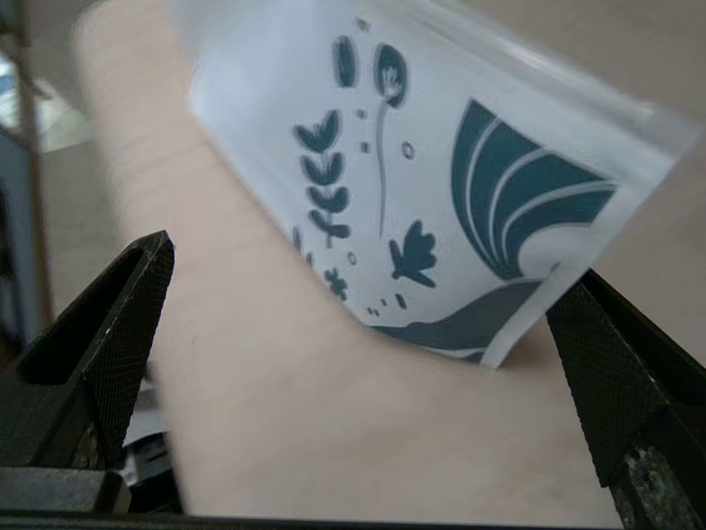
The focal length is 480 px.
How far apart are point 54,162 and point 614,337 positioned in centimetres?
183.6

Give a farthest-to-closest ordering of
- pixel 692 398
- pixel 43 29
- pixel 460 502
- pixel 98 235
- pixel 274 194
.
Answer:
1. pixel 43 29
2. pixel 98 235
3. pixel 274 194
4. pixel 460 502
5. pixel 692 398

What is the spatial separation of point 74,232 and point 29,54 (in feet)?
3.831

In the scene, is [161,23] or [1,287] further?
[1,287]

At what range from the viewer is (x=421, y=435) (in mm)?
147

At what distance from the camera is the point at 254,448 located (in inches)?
6.10

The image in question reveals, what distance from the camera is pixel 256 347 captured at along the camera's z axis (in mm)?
174

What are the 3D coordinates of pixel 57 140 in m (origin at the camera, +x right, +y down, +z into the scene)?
(-1.048, -0.444, 1.595)

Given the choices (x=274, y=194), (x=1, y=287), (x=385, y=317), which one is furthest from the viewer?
(x=1, y=287)

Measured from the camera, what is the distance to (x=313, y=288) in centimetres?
18.1

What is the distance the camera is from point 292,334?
0.569 ft

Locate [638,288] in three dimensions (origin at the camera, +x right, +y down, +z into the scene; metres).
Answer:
(0.087, 0.007, 0.152)

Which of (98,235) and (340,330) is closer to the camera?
(340,330)

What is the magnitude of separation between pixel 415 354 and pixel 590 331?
68 mm

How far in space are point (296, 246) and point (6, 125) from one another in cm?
175.5

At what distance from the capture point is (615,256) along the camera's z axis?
0.520 feet

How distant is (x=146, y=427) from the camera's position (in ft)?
2.371

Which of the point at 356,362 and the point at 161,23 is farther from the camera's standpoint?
the point at 161,23

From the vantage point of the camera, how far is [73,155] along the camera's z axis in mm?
1527

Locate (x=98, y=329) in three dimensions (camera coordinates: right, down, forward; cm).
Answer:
(-4.7, 1.2, 8.4)

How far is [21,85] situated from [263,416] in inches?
82.91

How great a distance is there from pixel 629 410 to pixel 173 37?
302 millimetres

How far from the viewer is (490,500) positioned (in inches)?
5.31
